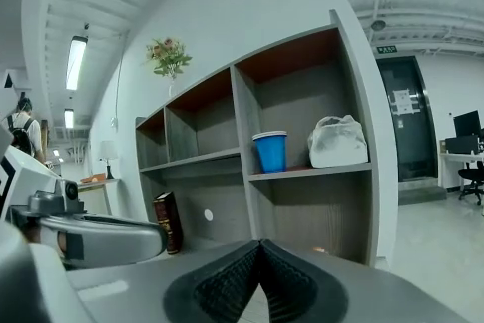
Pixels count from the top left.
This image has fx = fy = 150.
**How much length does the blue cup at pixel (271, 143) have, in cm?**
Approx. 8.2 cm.

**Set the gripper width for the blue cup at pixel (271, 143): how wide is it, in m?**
Approx. 0.056 m.

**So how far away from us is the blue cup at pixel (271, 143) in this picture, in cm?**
Approx. 29.9 cm.

